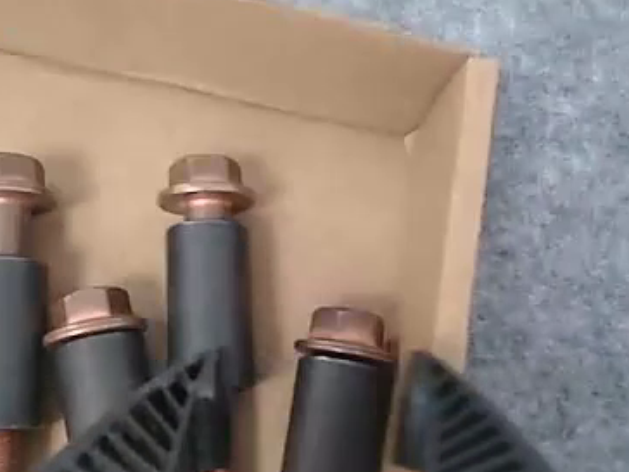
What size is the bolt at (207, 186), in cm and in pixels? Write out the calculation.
Actual size: about 2.0 cm
Endpoints: (166, 186), (247, 186)
Apparent size = 247 - 166 = 81 px
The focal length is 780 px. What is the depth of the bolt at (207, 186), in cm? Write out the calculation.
Depth = focal length * actual size / apparent size = 780 * 2.0 / 81 = 19.3 cm
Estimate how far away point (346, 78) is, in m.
0.20
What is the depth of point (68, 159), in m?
0.21
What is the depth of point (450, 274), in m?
0.16
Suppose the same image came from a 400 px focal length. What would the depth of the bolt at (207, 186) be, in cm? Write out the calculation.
Depth = focal length * actual size / apparent size = 400 * 2.0 / 81 = 9.9 cm
